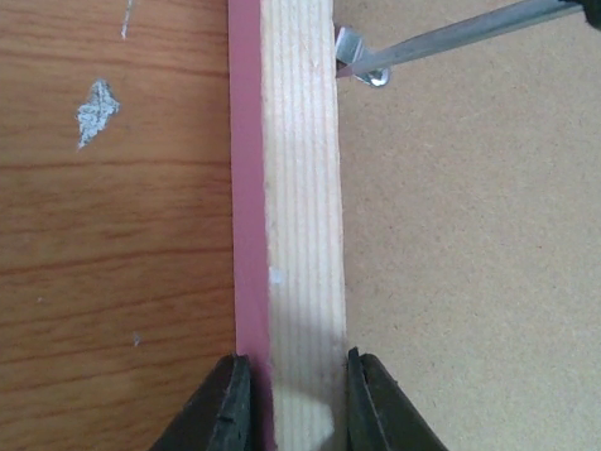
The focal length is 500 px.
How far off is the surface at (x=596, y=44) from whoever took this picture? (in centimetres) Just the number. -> 14.6
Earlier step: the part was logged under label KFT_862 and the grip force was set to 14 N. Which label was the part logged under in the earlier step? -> KFT_862
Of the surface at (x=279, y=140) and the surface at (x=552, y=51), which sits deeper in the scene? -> surface at (x=552, y=51)
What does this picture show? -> It shows a close view of a gripper at a pale, striped strip with a pinkish-red side, with a metal rod and a small shiny metal piece near the top.
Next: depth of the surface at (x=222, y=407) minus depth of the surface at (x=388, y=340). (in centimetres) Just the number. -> -4.1
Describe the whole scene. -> A dark two-fingered gripper is at the bottom of the view, with a pale striped strip that has a pinkish-red side running up from between its fingers. To the left is a brown wood-grain surface with a few pale scuffs, and to the right is a plain tan surface. Near the top right, a thin grey metal rod points at a small shiny metal piece beside the strip.
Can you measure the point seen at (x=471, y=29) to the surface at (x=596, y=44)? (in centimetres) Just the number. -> 9.0
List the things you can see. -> Two dark gripper fingers, a pale striped strip with a pinkish-red side, a thin metal rod, a small shiny metal piece, a brown wood-grain surface and a tan surface.
